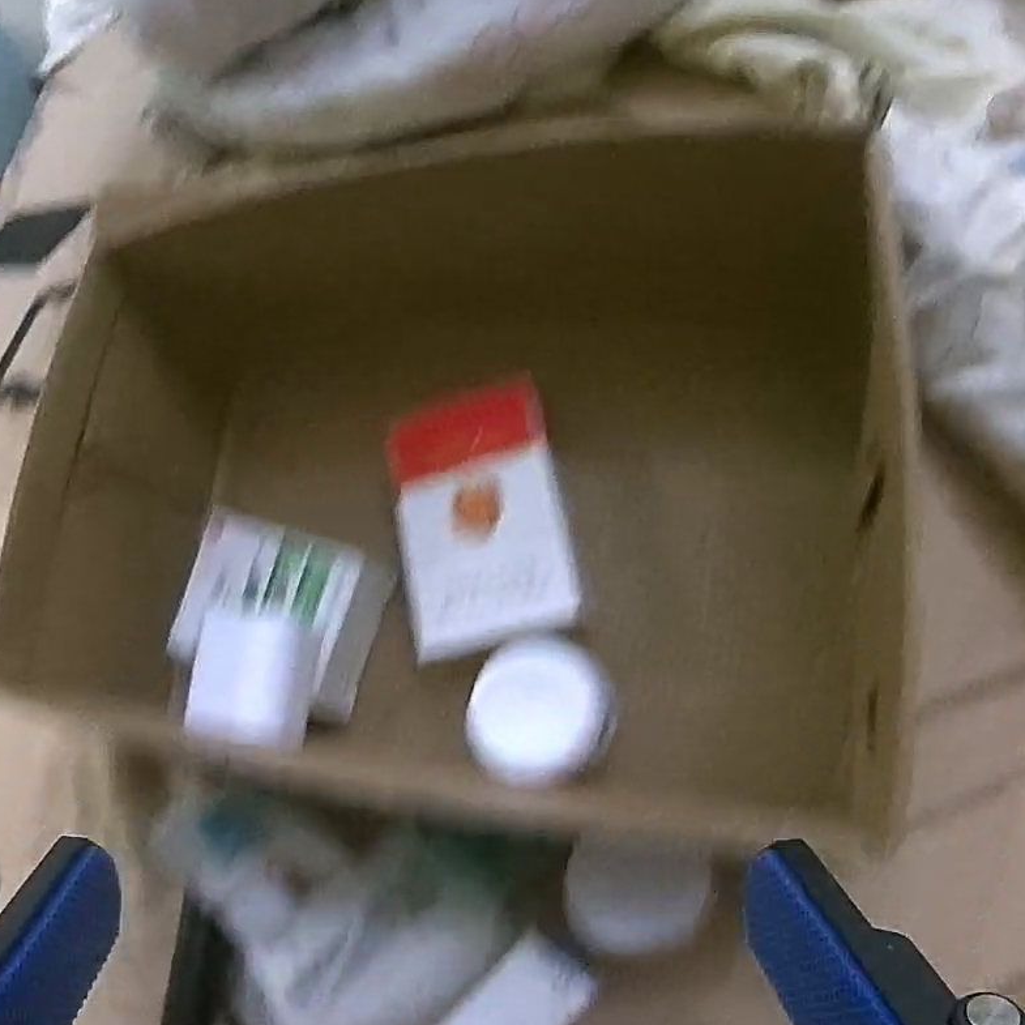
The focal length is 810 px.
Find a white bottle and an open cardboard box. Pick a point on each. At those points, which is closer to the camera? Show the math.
White bottle: pixel (534, 705), depth ≈ 22.4 cm
Open cardboard box: pixel (50, 517), depth ≈ 27.6 cm
Depths: 22.4 < 27.6
Answer: white bottle
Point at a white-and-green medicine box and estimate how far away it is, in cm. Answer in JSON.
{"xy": [286, 581], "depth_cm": 29.5}
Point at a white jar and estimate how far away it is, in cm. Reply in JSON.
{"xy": [633, 896], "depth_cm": 20.2}
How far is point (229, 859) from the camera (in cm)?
26.5
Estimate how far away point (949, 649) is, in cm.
22.3
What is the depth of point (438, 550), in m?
0.278
